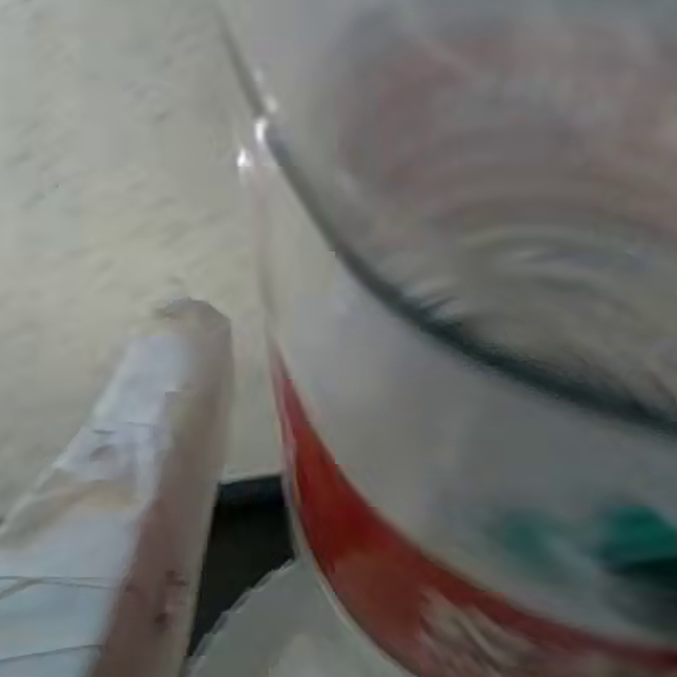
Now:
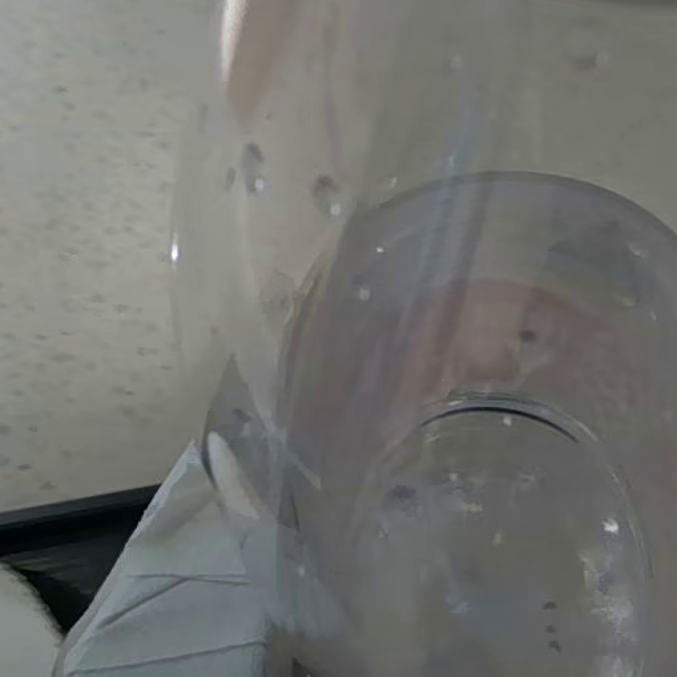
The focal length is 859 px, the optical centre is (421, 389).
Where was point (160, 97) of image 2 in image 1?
[157, 6]
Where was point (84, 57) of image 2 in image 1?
out of view
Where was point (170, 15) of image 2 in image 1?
out of view
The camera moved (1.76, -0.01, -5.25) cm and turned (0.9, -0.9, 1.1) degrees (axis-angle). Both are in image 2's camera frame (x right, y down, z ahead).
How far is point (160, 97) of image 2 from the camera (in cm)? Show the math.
In image 1: (157, 6)
Lens distortion: small
With the camera's turn undone = (157, 6) rotated by (-0.9, 0.9, -1.1) degrees = (166, 29)
Shift in y = 29 - 97 = -68 px
Pixels from centre = 29 - 389 = -360 px
Depth = (focal length · move down - pixels from centre · move ahead) / shift = (859 · (-0.01) - (-360) · (-5.25)) / (-68) = (-8.59 - 1890) / (-68) = -1898.59 / (-68) = 27.9 cm
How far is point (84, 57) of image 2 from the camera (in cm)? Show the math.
In image 1: out of view, so can't triangulate
Depth by eye ≈ 28.2 cm
